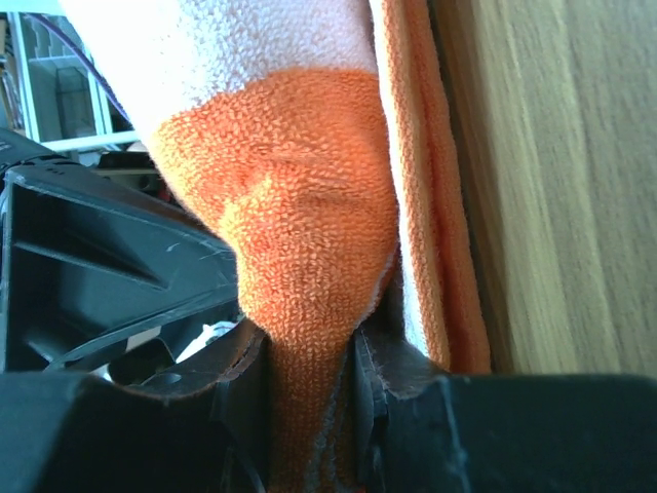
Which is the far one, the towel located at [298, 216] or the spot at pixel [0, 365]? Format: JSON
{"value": "spot at pixel [0, 365]"}
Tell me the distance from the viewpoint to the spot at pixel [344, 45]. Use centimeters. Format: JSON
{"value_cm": 9.8}
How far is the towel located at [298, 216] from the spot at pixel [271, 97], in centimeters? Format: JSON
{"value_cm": 2.8}
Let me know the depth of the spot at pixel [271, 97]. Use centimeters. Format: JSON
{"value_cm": 9.4}
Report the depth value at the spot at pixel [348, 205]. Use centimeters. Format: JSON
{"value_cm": 9.9}
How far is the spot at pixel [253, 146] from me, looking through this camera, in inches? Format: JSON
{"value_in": 3.8}
